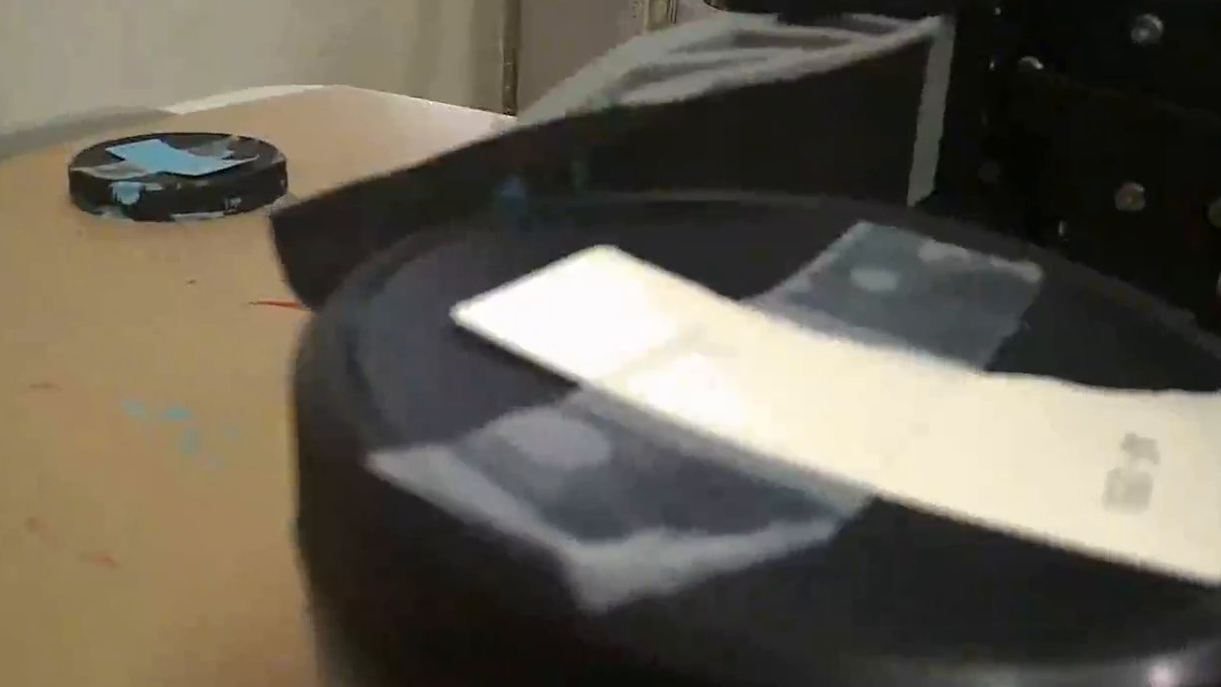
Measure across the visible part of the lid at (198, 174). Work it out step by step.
True span ≈ 7.0 cm
Edge pixels: (68, 174), (286, 174)
Apparent span = 286 - 68 = 218 px
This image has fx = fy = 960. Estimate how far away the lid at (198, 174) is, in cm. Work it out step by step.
Depth = focal length * true span / apparent span = 960 * 7.0 / 218 = 30.8 cm
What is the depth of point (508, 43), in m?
1.01
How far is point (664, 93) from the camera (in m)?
0.10
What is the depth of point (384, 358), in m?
0.06
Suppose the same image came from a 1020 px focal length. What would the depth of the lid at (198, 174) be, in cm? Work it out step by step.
Depth = focal length * true span / apparent span = 1020 * 7.0 / 218 = 32.8 cm
